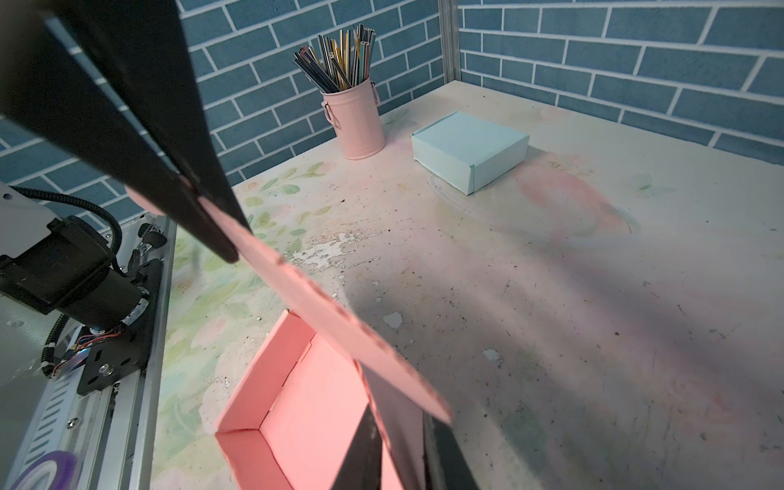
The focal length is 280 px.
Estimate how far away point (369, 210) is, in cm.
42.5
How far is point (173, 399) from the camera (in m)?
0.288
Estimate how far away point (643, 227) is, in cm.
30.2
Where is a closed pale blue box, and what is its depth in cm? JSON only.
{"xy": [471, 150], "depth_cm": 39.6}
